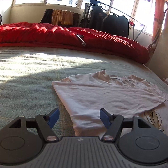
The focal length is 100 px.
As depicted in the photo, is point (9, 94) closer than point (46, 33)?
Yes

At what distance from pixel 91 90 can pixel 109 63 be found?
11.73 inches

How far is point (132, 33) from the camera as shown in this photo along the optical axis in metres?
2.12

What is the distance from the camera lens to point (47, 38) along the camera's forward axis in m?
0.52

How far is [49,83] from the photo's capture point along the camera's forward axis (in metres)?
0.25

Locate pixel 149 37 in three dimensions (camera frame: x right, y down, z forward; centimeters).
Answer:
(148.7, -105.5, 160.0)

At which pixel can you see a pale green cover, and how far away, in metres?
(16,80), 0.219 metres

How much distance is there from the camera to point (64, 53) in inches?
18.86

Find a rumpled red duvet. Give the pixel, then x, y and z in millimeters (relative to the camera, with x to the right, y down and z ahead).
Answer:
[55,35], at (-177, -309, 530)

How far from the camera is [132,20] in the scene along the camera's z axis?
194.9 centimetres

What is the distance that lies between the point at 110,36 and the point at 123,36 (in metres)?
1.07

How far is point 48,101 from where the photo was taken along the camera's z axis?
19.2 cm

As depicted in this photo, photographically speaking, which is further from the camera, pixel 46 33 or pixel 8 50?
pixel 46 33

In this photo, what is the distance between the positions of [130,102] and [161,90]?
0.39 metres

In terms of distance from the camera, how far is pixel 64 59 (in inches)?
16.06

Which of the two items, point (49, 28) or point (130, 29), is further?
point (130, 29)

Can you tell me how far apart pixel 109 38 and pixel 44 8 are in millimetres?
1851

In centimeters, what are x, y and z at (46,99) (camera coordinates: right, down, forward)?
(-8.3, 3.3, 19.7)

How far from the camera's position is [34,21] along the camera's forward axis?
1562 mm
